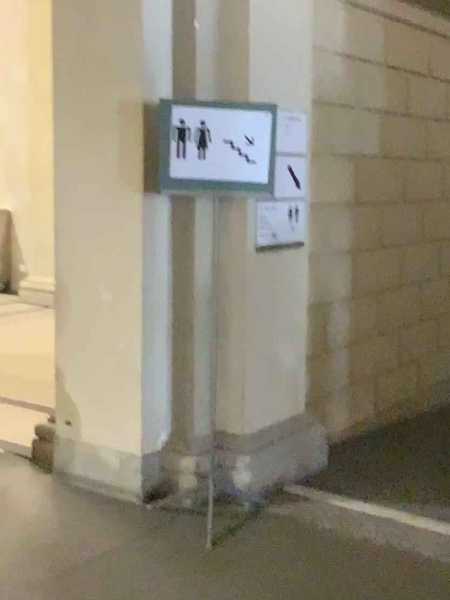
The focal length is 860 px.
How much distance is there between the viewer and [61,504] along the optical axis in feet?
13.1

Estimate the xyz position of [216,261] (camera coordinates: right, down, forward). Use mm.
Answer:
(-40, -176, 3955)

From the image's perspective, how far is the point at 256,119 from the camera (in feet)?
12.1

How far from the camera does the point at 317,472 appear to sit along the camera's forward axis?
14.5 feet

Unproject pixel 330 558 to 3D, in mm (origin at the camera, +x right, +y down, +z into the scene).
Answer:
(419, 1027, 3472)

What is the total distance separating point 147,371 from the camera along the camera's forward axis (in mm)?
4015

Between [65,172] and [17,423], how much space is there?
171 cm

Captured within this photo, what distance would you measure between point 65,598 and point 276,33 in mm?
2611

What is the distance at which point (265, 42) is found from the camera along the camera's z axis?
3.99m

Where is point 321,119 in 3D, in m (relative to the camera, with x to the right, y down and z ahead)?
(0.54, -1.02, 4.81)

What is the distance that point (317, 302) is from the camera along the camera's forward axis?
4.84 m

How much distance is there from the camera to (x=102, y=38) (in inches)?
152

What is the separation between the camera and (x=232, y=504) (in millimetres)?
3934

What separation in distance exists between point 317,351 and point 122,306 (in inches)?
53.5

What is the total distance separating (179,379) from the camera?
409 centimetres
